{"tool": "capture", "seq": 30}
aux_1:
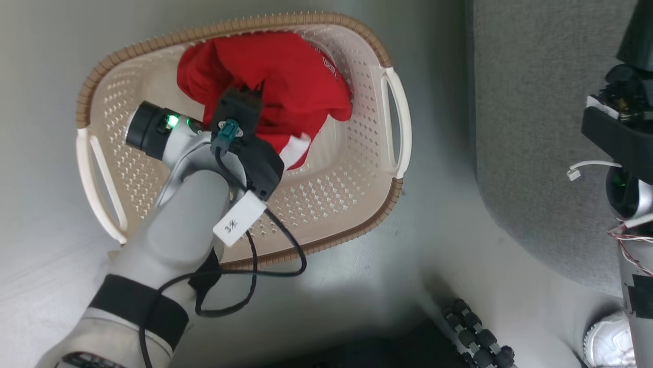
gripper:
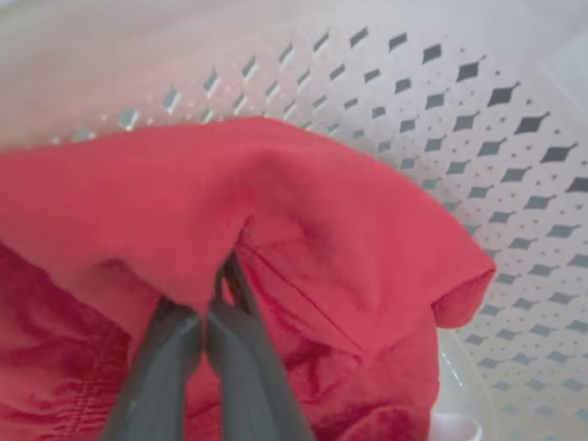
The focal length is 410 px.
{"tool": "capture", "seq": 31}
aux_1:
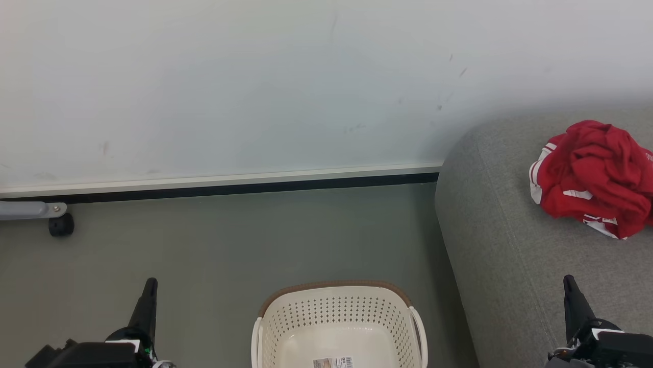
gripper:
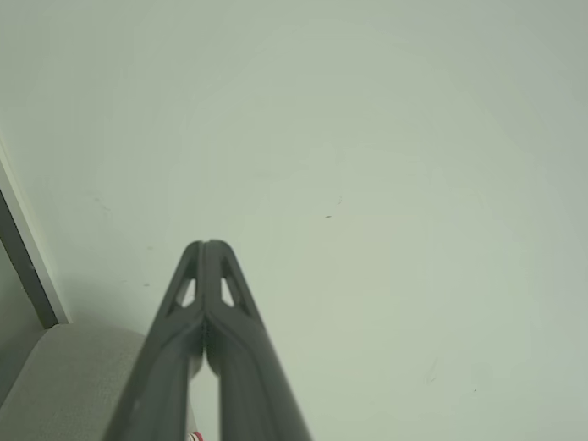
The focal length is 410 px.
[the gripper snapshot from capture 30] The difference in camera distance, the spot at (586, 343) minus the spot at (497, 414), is -2.8 cm.
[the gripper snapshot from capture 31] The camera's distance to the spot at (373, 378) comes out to 80.2 cm.
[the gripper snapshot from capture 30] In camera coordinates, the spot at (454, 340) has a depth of 21.0 cm.
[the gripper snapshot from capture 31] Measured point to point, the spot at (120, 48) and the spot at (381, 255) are 48.8 cm apart.
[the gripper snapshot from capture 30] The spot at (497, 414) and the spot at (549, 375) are 3.1 cm apart.
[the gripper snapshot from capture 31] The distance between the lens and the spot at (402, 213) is 65.3 cm.
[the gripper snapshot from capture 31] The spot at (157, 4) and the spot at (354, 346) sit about 62.7 cm from each other.
